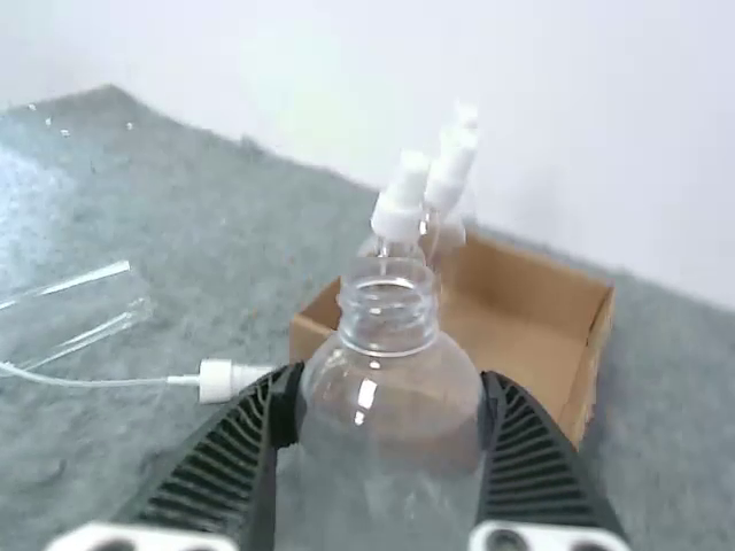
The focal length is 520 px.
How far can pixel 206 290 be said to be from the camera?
0.39m

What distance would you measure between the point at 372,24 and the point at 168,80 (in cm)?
30.7

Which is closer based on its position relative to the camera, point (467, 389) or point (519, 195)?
point (467, 389)

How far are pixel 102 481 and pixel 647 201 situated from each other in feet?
1.42

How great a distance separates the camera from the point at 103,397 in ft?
0.97

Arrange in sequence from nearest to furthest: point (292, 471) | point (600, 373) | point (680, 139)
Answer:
point (292, 471) → point (600, 373) → point (680, 139)

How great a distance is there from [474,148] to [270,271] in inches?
8.13

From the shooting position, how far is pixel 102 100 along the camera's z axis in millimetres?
692

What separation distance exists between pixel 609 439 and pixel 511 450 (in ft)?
0.80

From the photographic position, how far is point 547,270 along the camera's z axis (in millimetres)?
366

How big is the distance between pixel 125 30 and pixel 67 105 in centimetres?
12.7

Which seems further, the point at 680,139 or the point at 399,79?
the point at 399,79

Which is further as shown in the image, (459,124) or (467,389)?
(459,124)

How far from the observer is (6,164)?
0.54 metres

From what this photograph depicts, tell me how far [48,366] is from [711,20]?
48.9cm

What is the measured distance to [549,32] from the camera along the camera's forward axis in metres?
0.41

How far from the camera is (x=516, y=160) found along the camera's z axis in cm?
47.2

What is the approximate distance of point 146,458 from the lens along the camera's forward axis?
0.868ft

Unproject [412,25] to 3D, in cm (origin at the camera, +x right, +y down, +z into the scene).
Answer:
(3.0, -22.2, 46.0)

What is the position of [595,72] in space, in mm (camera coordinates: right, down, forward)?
(169, -159, 407)

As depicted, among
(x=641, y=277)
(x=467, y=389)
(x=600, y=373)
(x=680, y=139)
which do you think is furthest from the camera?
(x=641, y=277)

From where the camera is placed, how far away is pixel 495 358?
34.7 centimetres

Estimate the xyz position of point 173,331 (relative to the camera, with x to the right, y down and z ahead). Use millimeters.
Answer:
(-138, 37, 348)
